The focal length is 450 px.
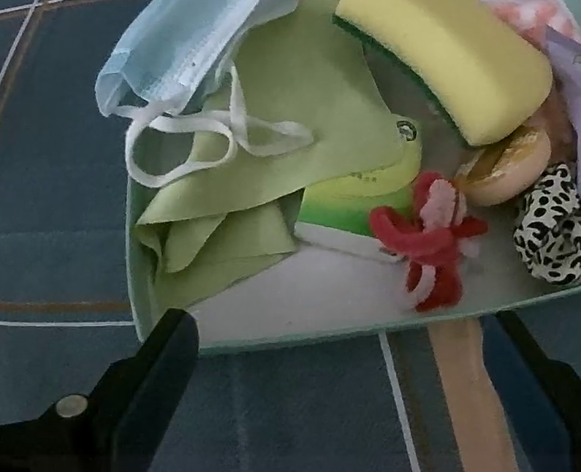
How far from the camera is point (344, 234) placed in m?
0.173

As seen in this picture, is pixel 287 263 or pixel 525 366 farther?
pixel 287 263

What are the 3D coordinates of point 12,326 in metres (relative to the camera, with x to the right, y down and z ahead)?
(-0.123, 0.042, 0.168)

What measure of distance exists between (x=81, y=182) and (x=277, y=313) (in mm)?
111

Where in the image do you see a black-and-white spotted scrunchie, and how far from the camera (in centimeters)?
(561, 232), 15.7 centimeters

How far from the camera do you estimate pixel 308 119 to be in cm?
18.7

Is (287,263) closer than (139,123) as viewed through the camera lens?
No

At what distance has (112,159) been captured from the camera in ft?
0.666

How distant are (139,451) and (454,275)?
0.424ft

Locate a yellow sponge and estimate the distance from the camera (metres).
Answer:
(444, 50), 0.156 metres

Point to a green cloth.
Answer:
(284, 115)

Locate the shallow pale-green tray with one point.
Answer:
[328, 327]

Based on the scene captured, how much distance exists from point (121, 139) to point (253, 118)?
3.14 inches

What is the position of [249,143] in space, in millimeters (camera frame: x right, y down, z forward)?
(-16, -36, 173)

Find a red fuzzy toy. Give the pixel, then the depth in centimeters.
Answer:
(430, 232), 15.7 centimeters

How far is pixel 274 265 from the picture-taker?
18.7cm

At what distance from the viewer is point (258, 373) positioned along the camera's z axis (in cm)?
17.1

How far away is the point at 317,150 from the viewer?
18.2 centimetres

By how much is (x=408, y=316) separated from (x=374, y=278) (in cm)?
2.2

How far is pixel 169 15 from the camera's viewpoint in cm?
16.5

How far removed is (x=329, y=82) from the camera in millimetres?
193

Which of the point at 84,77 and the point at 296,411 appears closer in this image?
the point at 296,411

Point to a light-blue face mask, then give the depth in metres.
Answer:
[197, 28], 0.166 metres
